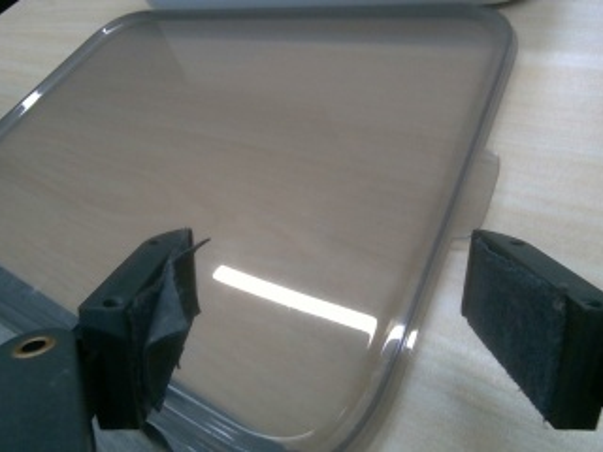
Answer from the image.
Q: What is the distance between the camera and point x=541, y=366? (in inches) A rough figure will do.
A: 3 inches
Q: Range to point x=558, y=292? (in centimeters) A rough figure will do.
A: 7 centimeters
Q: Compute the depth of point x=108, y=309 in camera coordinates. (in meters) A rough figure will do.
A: 0.06 meters
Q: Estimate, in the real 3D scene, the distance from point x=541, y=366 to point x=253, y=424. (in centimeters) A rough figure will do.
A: 10 centimeters
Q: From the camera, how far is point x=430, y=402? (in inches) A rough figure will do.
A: 5 inches
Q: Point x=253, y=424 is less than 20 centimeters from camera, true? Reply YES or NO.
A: YES
